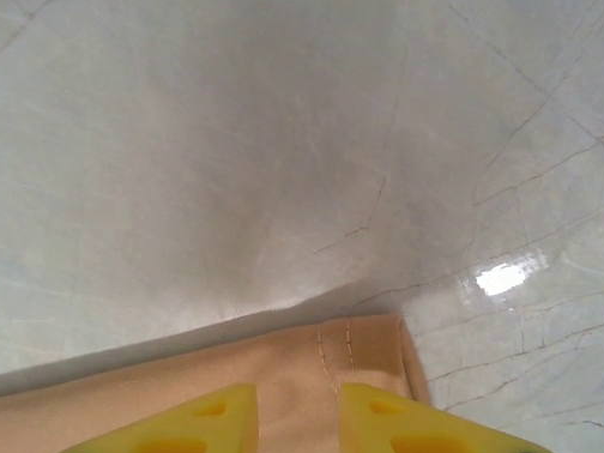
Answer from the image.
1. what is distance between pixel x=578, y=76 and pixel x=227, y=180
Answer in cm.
My estimate is 7.0 cm.
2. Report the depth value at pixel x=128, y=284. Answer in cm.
10.7 cm, roughly.
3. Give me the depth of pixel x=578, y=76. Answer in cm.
The depth is 8.8 cm.
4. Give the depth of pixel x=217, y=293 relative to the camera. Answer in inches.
Somewhere near 4.2 in.
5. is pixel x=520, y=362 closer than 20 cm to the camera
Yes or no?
yes
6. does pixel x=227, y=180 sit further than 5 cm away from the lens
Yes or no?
yes
